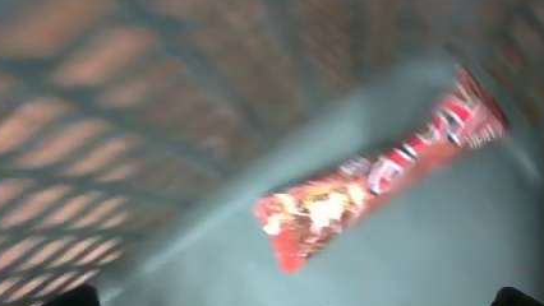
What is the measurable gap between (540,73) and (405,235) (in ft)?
0.433

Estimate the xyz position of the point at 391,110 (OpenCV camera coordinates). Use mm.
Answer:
(86, -31, 297)

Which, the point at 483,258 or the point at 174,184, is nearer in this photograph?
the point at 174,184

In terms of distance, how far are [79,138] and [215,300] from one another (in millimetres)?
181

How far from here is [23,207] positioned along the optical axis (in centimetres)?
18.5

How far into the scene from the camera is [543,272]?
0.886 feet

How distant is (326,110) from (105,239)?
0.169m

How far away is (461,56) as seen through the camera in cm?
28.1

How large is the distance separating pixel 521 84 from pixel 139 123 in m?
0.224

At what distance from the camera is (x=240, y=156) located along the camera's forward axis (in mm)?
282

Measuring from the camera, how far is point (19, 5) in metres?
0.112

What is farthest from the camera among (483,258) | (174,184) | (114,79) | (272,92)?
(483,258)

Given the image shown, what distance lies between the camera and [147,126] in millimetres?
192

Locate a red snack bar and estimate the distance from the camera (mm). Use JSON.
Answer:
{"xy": [378, 176], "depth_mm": 285}

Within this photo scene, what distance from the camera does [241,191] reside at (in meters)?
0.309

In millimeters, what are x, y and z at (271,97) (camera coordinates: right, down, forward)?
(0, -32, 240)

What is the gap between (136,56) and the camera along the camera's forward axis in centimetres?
15.3

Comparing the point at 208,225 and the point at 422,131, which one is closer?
the point at 422,131
